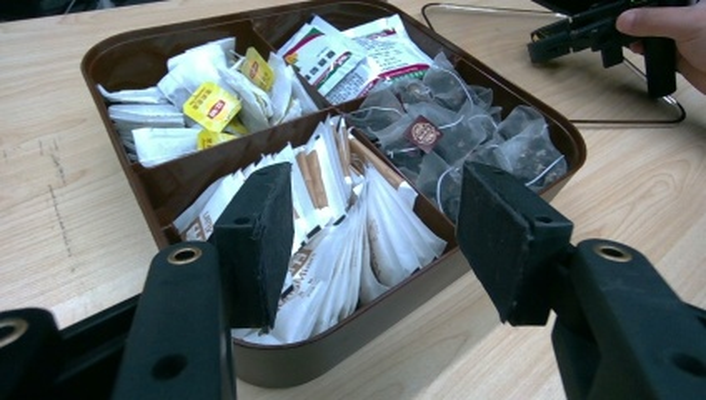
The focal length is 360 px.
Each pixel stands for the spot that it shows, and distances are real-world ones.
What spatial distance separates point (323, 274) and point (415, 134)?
0.338ft

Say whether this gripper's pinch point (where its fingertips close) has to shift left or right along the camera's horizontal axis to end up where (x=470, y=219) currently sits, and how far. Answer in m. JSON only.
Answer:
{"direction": "right", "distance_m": 0.023}

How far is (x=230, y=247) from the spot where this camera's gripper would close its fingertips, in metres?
0.051

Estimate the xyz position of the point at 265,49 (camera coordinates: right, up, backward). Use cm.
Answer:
(-6.7, 11.8, -28.2)

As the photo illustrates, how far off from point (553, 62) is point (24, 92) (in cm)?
54.7

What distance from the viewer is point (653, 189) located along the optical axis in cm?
30.6

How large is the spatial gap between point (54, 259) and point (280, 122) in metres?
0.153

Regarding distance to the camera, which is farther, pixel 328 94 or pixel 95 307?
pixel 328 94

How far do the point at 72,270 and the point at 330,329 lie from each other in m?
0.164

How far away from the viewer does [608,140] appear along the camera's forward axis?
0.345 m

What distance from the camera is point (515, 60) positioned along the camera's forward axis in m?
0.435

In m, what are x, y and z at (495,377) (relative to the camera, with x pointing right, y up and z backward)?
(0.076, -0.094, -0.188)

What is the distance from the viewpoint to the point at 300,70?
11.50 inches

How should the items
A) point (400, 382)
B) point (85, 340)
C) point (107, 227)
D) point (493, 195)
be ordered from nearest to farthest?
point (85, 340)
point (493, 195)
point (400, 382)
point (107, 227)

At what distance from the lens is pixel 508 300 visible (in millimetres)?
82

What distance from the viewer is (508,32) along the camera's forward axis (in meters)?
0.491

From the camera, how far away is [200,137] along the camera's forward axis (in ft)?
0.712

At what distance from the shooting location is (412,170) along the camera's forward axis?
0.700 ft

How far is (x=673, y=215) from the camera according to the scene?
28.6 centimetres

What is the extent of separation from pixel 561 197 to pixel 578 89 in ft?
0.644

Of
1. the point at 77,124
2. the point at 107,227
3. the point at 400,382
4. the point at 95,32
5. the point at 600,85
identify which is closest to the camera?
the point at 400,382

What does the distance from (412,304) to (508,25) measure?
478 millimetres

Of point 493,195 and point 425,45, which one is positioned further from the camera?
point 425,45

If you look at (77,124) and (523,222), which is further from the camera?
(77,124)

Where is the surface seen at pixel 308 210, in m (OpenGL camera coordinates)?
(-0.022, -0.006, -0.190)

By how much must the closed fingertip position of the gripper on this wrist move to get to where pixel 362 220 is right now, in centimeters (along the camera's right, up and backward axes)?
(-0.5, -0.4, -6.8)

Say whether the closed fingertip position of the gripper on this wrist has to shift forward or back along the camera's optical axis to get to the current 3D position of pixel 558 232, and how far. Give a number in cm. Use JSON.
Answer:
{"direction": "back", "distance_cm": 3.9}
